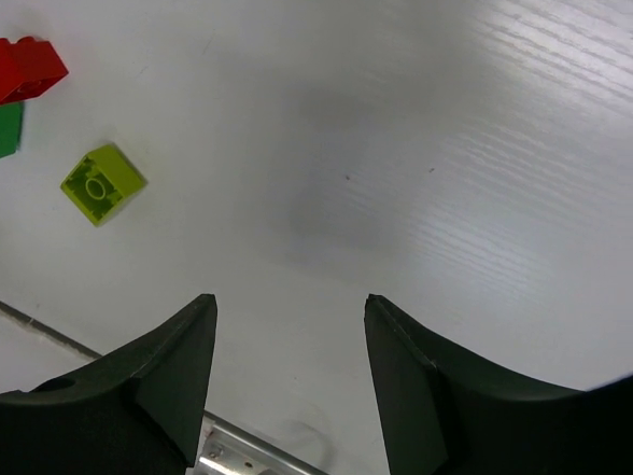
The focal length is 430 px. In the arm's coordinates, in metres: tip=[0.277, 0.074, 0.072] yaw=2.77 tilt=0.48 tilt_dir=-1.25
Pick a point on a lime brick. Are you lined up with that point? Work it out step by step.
Lime brick: pixel (102, 182)
Where the gripper would land: (344, 205)
Offset right in the picture ≈ -0.136 m
Offset up in the picture ≈ 0.005 m
Picture right, in the arm's axes = (cos(yaw), sin(yaw)) = (cos(2.77), sin(2.77)) = (-0.932, 0.363)
Picture up, in the arm's axes = (-sin(yaw), cos(yaw)) = (-0.363, -0.932)
Move = offset right * picture right + offset up * picture up = -0.136 * (-0.932, 0.363) + 0.005 * (-0.363, -0.932) = (0.125, -0.054) m
Target = tip + move = (0.277, 0.074) + (0.125, -0.054) = (0.402, 0.020) m
Length of the move = sqrt(0.125^2 + (-0.054)^2) = 0.136 m
Lined up (within 0.02 m)? 0.136 >= 0.02, so no
